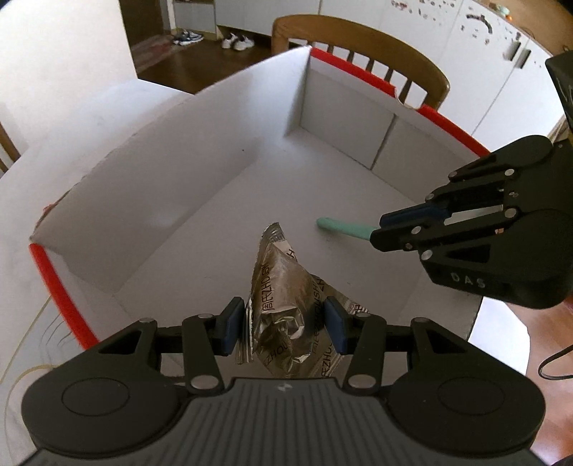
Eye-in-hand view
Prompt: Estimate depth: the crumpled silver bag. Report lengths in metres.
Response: 0.128 m

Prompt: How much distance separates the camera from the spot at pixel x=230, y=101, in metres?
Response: 0.184 m

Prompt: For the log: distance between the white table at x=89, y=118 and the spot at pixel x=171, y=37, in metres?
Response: 2.708 m

